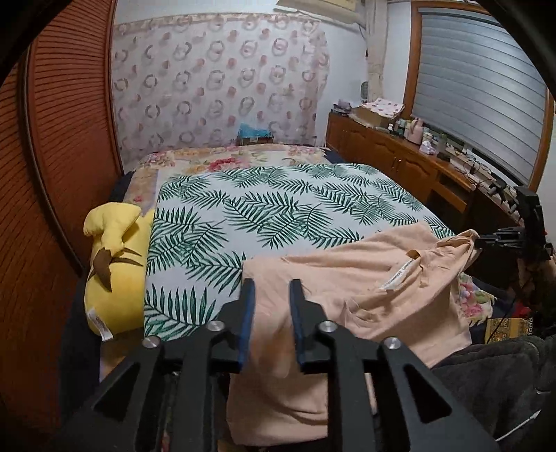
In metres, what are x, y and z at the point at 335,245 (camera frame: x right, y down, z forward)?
(0.105, 0.018, 0.347)

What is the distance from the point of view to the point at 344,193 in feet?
1.58

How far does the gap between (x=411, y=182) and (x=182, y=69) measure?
85.86 inches

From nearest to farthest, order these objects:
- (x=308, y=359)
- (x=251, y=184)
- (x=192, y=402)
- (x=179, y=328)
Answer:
(x=192, y=402)
(x=308, y=359)
(x=179, y=328)
(x=251, y=184)

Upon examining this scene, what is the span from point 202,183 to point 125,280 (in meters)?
0.28

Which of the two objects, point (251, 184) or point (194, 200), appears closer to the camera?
point (194, 200)

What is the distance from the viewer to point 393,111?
61.69 inches

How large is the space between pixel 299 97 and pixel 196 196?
2.04 metres

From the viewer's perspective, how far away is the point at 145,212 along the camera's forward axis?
2.305 feet

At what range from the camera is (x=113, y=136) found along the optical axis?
906mm

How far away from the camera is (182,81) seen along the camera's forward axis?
1503mm

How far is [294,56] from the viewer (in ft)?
5.29

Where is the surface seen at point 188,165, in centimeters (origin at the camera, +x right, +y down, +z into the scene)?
(-51.1, -42.2, 119.9)

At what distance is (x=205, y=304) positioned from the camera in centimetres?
25.2

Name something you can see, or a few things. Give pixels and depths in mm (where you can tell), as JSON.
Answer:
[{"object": "louvred wooden door", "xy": [63, 139]}, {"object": "wooden cabinet", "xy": [400, 153], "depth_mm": 1385}, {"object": "white label", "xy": [400, 275]}, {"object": "peach garment", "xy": [365, 278]}, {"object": "palm-leaf sheet", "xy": [261, 209], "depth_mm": 411}, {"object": "yellow plush toy", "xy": [111, 278], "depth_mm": 331}]

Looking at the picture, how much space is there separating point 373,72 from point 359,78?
1.029 feet

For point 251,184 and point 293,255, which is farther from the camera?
point 251,184

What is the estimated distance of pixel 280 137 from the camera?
84.37 inches
